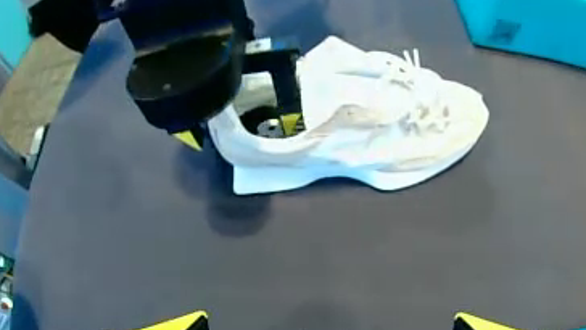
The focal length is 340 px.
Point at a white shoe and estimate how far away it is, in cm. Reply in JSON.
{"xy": [385, 123], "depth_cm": 27.7}
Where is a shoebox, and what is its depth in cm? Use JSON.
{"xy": [575, 18], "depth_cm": 35.1}
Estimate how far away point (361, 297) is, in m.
0.31
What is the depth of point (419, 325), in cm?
30.1
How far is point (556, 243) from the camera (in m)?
0.33
